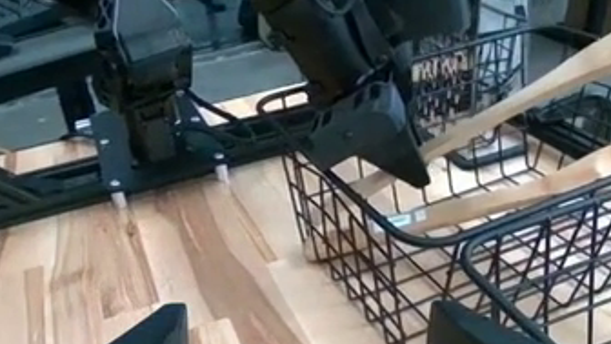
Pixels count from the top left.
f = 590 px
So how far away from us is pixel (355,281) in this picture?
Approx. 18.1 inches.

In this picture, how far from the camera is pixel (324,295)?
Approx. 17.5 inches.

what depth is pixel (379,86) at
Approx. 13.4 inches.

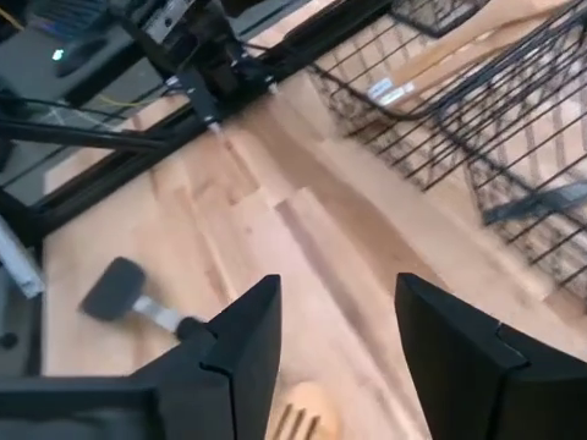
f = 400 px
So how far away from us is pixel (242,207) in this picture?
Approx. 19.4 inches.

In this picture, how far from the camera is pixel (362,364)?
Approx. 12.7 inches.

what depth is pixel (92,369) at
Approx. 17.0 inches.

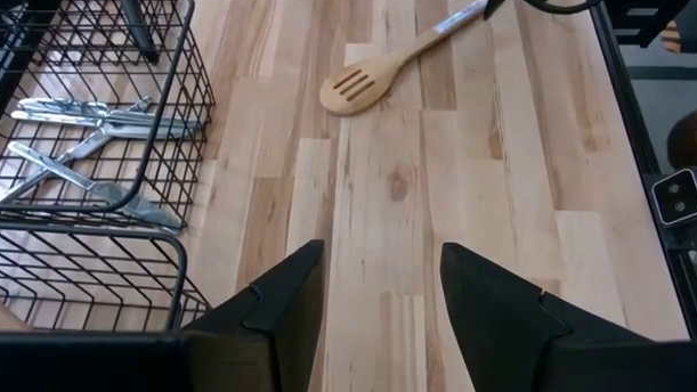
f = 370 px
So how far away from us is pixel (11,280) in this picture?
Approx. 14.2 inches.

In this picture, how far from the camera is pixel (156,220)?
Approx. 14.9 inches.

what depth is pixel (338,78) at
Approx. 17.7 inches.

